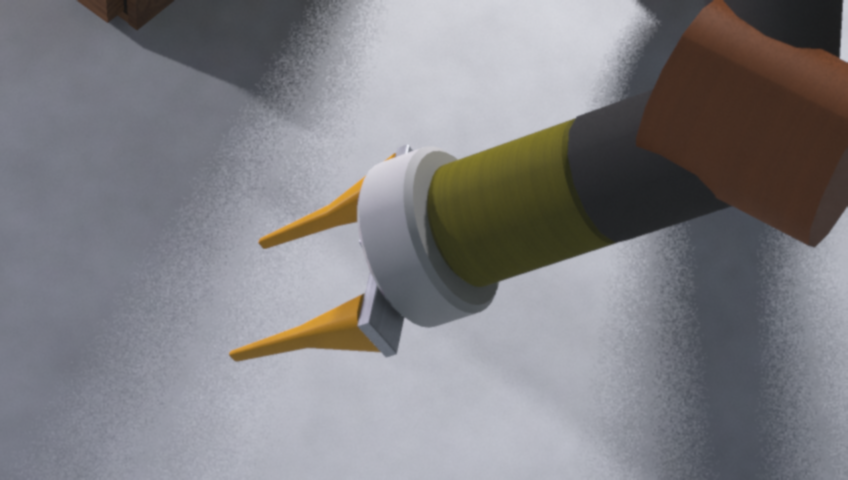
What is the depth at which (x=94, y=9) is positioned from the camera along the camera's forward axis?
142.4 centimetres

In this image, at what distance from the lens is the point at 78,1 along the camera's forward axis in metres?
1.431

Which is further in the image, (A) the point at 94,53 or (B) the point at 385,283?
(A) the point at 94,53

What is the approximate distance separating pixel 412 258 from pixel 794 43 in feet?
0.552

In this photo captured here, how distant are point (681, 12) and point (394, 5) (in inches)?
5.94

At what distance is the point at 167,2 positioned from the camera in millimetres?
1441

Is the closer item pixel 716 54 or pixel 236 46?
pixel 716 54

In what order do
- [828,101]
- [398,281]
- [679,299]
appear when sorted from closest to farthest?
[828,101] → [398,281] → [679,299]

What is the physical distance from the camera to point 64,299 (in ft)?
4.374

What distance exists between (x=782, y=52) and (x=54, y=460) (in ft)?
1.458

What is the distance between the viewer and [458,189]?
106.1 cm

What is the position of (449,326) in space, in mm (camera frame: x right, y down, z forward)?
(12, 42, 1335)

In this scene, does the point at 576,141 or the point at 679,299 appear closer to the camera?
the point at 576,141

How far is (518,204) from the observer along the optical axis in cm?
104.6

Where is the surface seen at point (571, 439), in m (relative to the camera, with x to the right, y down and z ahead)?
(0.069, 0.093, 1.301)

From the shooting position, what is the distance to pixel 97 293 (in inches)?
52.60

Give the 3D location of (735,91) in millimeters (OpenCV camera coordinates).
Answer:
(111, -53, 992)

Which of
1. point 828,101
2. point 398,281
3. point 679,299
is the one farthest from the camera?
point 679,299

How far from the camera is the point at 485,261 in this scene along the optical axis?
1.062 meters

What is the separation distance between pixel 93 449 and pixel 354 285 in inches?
6.04

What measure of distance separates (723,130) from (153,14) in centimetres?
51.3

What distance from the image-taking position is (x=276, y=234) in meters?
1.152

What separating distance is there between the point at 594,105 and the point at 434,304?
0.369m
